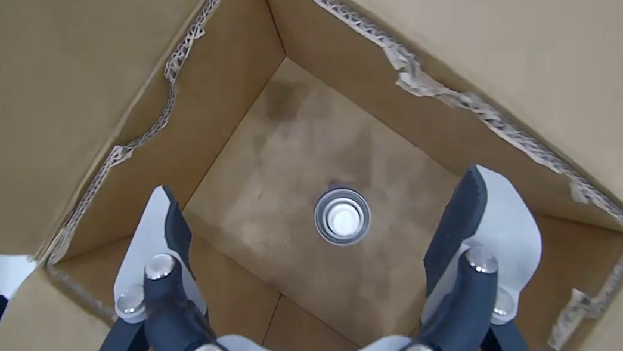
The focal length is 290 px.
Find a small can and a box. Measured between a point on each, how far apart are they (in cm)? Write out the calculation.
Small can: at (342, 210), depth ≈ 30.2 cm
Box: at (414, 15), depth ≈ 16.3 cm
Difference across the image ≈ 14.4 cm
Depth difference = 30.2 − 16.3 = 13.9 cm
Straight-line distance = √(difference across the image² + depth difference²) = √(14.4² + 13.9²) = 20.0 cm
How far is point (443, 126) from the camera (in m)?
0.217
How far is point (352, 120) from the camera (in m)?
0.318
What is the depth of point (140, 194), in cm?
22.4
